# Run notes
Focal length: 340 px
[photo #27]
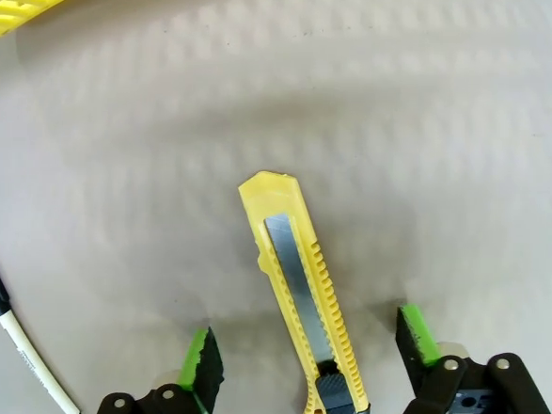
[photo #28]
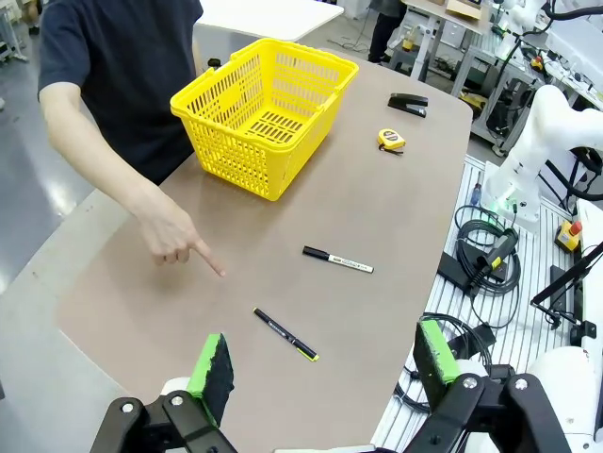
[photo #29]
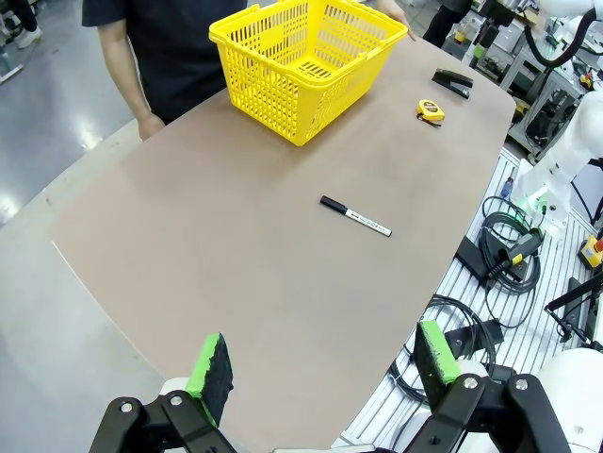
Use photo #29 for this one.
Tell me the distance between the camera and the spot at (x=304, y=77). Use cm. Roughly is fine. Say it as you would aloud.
Forty-seven centimetres.
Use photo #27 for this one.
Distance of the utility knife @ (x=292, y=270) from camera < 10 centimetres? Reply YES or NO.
NO.
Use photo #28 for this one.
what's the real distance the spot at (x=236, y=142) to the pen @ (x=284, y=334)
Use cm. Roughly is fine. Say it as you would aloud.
Thirty-three centimetres.
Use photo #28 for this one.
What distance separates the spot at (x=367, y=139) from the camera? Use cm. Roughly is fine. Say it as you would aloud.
Eighty-four centimetres.
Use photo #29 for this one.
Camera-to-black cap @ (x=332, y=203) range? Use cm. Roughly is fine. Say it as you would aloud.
Fifty-nine centimetres.
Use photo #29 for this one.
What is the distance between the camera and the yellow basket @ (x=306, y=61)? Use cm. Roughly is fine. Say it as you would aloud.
Seventy-nine centimetres.
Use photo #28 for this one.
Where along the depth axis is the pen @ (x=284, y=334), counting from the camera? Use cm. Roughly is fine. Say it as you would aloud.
Fifty-four centimetres.
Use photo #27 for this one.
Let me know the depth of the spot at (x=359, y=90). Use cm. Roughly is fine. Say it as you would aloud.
Twelve centimetres.
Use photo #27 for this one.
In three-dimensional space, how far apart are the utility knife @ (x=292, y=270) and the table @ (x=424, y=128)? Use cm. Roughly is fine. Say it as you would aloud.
Eight centimetres.
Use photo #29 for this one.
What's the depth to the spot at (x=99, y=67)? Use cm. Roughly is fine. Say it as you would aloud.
Two hundred eight centimetres.
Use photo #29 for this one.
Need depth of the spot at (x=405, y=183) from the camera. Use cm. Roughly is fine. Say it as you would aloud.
Sixty-five centimetres.
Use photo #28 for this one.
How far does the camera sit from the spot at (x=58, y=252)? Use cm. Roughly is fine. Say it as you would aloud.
One hundred fifty-two centimetres.
